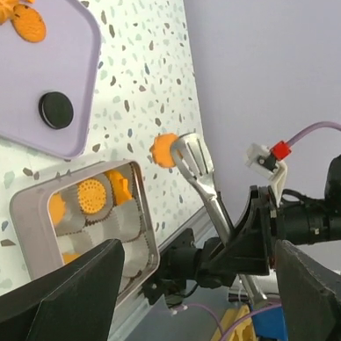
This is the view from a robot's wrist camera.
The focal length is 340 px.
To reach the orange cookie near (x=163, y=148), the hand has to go left.
